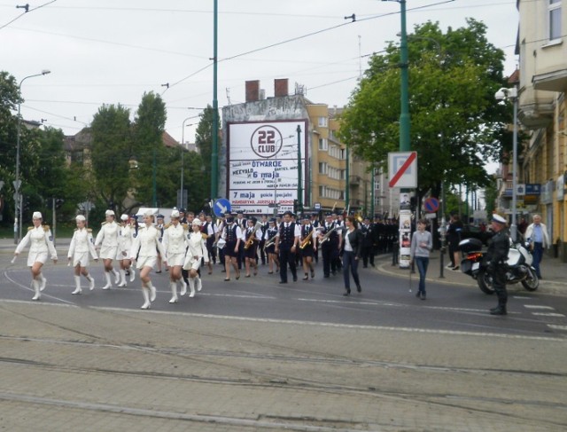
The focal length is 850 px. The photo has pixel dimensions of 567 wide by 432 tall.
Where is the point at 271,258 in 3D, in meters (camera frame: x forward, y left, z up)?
(25.88, 0.37, -1.30)

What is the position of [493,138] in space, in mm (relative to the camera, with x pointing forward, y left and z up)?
(44531, -11023, 4055)

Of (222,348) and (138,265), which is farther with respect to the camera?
(138,265)

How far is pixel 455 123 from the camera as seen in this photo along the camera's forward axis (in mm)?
40969

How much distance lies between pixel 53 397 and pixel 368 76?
40735 millimetres

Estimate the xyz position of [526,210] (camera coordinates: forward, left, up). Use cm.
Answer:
(4706, -1352, 30)

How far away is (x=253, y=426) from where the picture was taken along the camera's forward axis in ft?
22.6

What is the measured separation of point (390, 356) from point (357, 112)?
34.7 meters

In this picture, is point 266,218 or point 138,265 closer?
point 138,265

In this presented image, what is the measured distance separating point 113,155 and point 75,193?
5.11 metres

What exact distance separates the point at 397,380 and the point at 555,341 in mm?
4029

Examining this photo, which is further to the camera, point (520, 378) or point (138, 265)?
point (138, 265)

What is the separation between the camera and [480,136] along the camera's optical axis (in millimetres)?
43062

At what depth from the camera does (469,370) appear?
31.3 ft

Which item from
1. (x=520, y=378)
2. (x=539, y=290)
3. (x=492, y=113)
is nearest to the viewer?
(x=520, y=378)

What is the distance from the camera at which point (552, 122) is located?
1412 inches

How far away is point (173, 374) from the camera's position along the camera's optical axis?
9211mm

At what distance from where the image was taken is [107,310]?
1537 cm

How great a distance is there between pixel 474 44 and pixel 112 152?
135 feet

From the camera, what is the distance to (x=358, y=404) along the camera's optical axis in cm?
775

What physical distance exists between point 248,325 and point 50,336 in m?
3.04

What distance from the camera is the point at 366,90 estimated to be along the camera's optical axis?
44.2 meters

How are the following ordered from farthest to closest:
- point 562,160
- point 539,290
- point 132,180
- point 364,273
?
1. point 132,180
2. point 562,160
3. point 364,273
4. point 539,290
